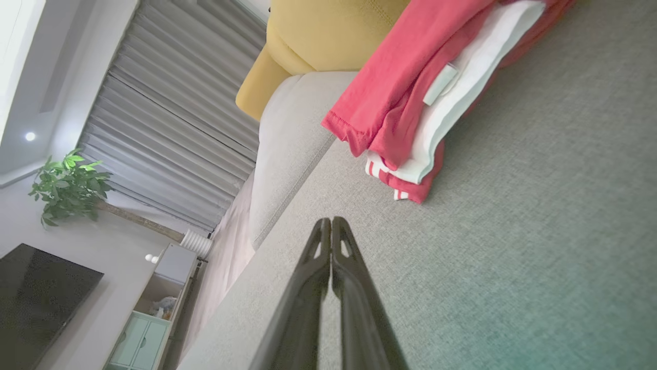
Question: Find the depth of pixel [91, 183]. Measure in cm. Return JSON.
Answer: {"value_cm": 264.4}

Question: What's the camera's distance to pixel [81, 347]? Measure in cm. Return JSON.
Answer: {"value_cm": 188.7}

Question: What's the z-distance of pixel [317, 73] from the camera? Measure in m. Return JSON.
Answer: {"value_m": 1.064}

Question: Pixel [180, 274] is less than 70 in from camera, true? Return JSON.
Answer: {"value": false}

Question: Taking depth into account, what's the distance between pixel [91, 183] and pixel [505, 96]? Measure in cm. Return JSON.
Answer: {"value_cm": 365.4}

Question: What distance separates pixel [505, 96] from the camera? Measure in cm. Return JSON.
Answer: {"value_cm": 16.9}

